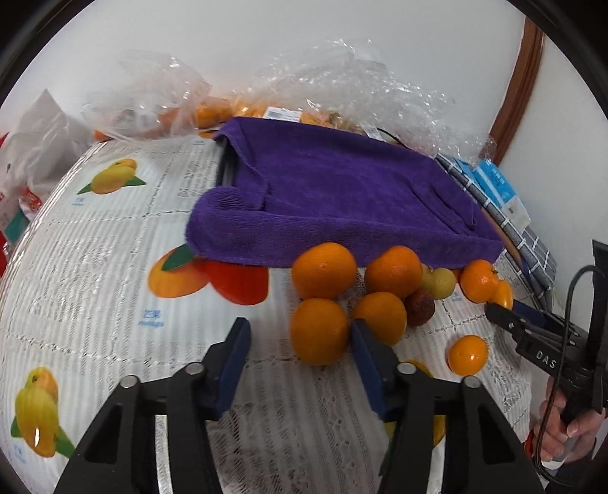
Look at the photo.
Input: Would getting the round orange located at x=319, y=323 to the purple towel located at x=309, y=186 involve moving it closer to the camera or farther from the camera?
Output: farther
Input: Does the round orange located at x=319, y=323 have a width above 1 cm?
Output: yes
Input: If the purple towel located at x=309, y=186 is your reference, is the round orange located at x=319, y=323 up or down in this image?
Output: down
